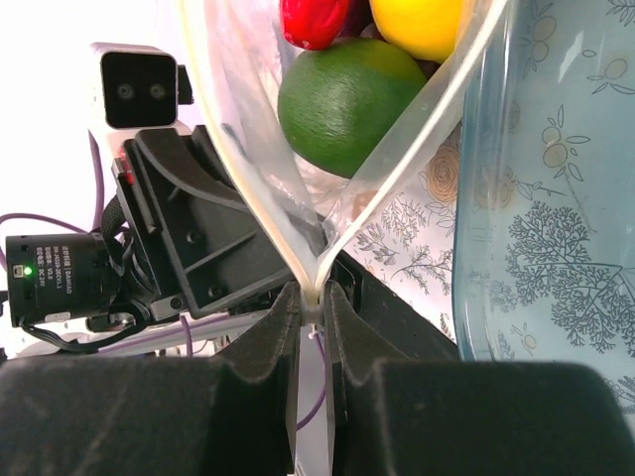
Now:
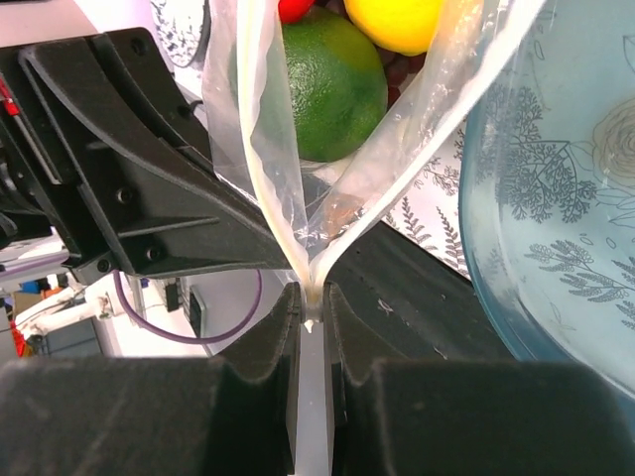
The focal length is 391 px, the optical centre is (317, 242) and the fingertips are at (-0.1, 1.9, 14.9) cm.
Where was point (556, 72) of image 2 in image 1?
[597, 195]
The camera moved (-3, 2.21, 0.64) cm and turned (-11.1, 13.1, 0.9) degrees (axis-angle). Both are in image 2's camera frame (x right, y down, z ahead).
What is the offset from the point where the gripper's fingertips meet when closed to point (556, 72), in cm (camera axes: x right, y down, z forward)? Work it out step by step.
In image 1: (597, 195)
Lens distortion: small
Corrected for the turn = (597, 195) rotated by (11.1, -13.1, -0.9) degrees = (486, 123)
Disparity in x = 486 − 556 = -70 px
Pixels from centre = 486 − 317 = 169 px
Depth = (focal length × move right − pixels from centre × move ahead) ÷ disparity = (391 × (-3) − 169 × 0.64) ÷ (-70) = (-1173 − 108.16) ÷ (-70) = -1281.16 ÷ (-70) = 18.3 cm
Right of the camera ≈ 11.3 cm
Down from the camera ≈ -8.1 cm
From the fingertips = (right, down, depth) − fingertips = (11.3, -8.1, 18.3) − (-0.1, 1.9, 14.9) = (11.4, -10.0, 3.4) cm
Between the fingers? no
